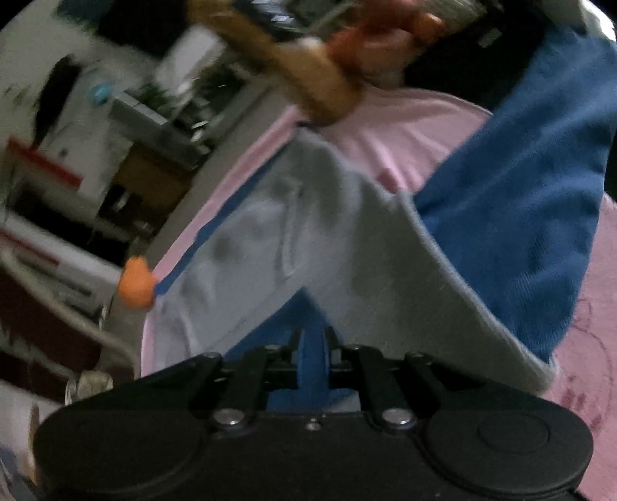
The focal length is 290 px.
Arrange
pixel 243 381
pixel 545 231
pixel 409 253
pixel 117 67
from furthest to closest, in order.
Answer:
1. pixel 117 67
2. pixel 409 253
3. pixel 545 231
4. pixel 243 381

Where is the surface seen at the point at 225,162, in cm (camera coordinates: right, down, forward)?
(-60.9, -70.3, 178.8)

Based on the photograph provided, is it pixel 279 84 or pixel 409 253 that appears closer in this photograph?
pixel 409 253

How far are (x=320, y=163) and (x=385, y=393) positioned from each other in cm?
26.5

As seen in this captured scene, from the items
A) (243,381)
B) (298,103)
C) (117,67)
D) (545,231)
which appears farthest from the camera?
(117,67)

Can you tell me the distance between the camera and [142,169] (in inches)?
73.00

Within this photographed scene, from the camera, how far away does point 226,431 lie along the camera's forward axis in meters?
0.049

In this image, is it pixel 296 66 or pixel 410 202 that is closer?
pixel 410 202

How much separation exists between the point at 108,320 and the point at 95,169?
209.4 centimetres

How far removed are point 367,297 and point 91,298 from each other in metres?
4.454

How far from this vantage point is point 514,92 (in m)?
0.170

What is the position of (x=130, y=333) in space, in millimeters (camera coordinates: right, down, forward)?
(-1729, 628, 2213)

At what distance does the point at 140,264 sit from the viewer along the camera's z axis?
1.792 feet

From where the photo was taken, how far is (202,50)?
5.126 ft

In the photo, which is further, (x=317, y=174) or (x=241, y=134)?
(x=241, y=134)

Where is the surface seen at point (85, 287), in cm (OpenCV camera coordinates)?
(-321.7, 29.3, 302.8)

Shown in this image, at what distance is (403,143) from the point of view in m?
0.251

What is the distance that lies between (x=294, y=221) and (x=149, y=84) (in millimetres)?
2255

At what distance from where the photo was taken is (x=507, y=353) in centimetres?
11.3

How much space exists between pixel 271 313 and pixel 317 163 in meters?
0.163

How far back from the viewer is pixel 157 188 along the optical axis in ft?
6.593

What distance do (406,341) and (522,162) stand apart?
0.484 feet

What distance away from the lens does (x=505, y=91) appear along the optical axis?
0.188 meters
